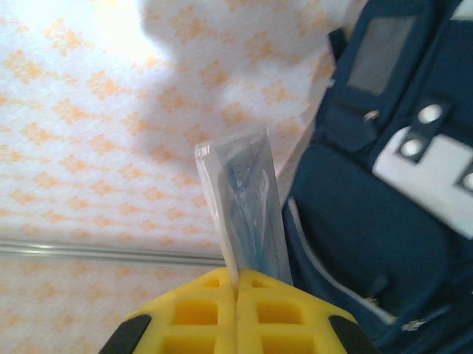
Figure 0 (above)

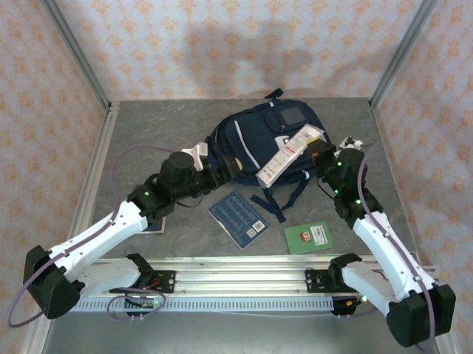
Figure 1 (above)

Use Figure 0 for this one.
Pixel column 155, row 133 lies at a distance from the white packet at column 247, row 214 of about 54.1 centimetres.
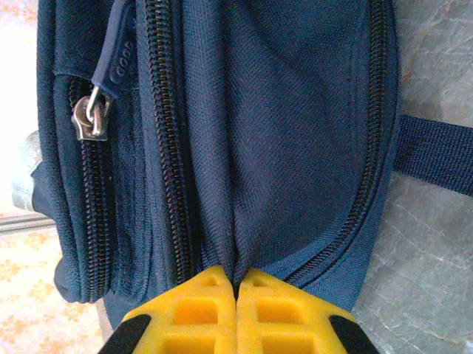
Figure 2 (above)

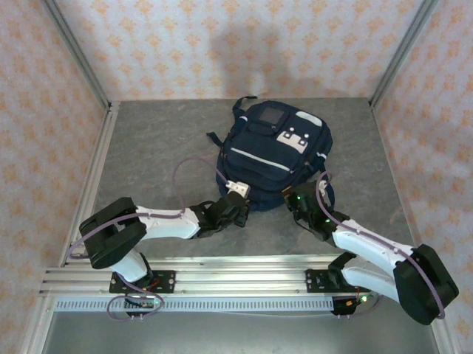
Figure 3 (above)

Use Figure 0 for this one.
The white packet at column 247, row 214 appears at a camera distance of 10.4 centimetres.
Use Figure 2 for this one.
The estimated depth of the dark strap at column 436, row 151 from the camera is 11.3 centimetres.
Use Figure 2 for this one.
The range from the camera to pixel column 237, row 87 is 8.5 centimetres.
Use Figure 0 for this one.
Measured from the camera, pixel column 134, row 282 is 87.5 centimetres away.
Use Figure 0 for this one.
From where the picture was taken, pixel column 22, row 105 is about 52.7 centimetres away.
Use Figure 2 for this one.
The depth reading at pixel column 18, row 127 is 57.2 centimetres.
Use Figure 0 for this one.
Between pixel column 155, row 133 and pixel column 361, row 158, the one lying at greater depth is pixel column 155, row 133.
